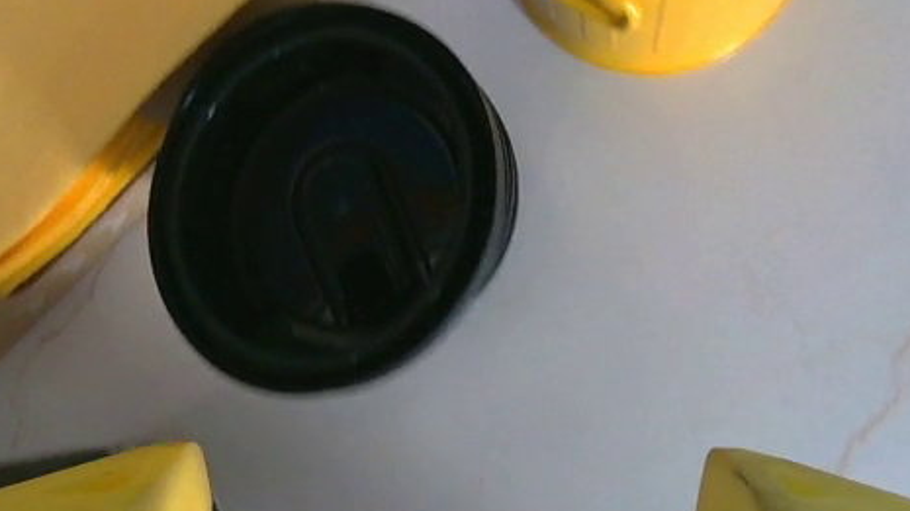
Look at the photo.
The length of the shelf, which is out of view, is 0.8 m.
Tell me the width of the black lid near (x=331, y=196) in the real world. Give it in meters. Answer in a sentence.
From the image, the width of the black lid near (x=331, y=196) is estimated at 0.089 m.
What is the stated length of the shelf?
The stated length of the shelf is 0.8 m.
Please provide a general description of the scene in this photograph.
A dark, round lid-like object with a raised rim rests on a pale surface marked with faint veins. Parts of yellow objects are visible along the upper edge and in the upper left corner. Two yellowish gripper fingertips appear at the lower left and lower right.
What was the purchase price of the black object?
The price of the black object cannot be determined from the photograph.
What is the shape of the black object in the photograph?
Round, with a raised rim.
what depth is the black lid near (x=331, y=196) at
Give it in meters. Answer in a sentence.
The depth of the black lid near (x=331, y=196) is 0.190 m.
